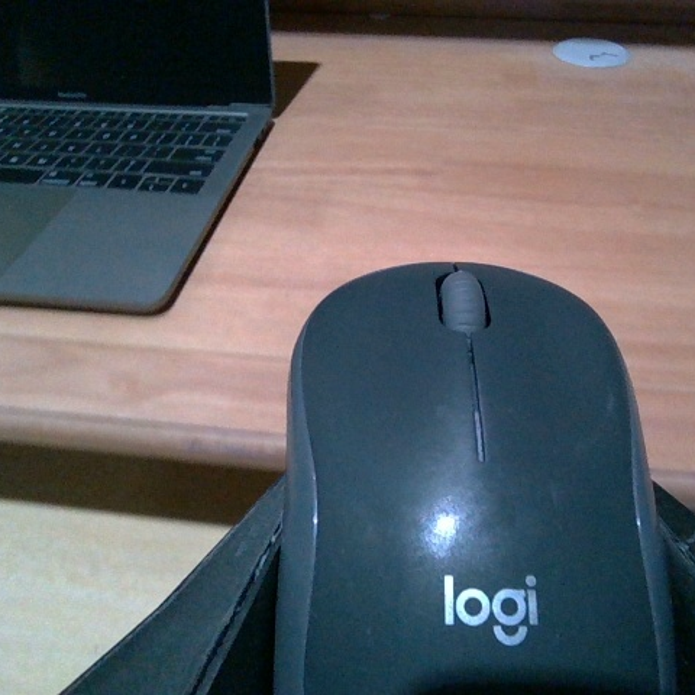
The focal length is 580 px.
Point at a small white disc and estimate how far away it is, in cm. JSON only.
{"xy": [590, 52], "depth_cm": 53.4}
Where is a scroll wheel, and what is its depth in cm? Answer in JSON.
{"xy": [459, 297], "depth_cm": 9.8}
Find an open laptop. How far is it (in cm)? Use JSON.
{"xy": [76, 174], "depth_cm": 35.1}
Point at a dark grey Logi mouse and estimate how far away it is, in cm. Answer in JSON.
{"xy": [474, 433], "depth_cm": 8.0}
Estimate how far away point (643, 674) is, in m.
0.07
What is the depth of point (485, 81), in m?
0.48
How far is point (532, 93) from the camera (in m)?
0.47
